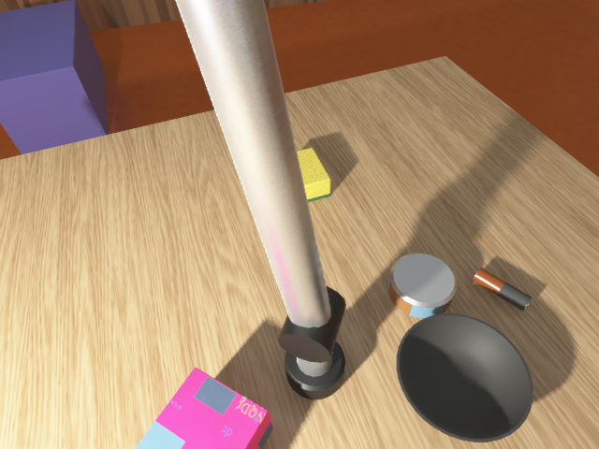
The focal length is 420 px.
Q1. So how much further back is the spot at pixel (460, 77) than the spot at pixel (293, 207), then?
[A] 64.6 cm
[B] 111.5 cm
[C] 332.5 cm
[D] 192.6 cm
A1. [A]

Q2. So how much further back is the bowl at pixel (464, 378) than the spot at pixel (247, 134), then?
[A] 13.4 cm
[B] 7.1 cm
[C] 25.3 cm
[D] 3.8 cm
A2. [C]

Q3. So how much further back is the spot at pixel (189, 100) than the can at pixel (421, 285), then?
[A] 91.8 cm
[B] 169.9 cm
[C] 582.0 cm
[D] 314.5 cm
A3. [B]

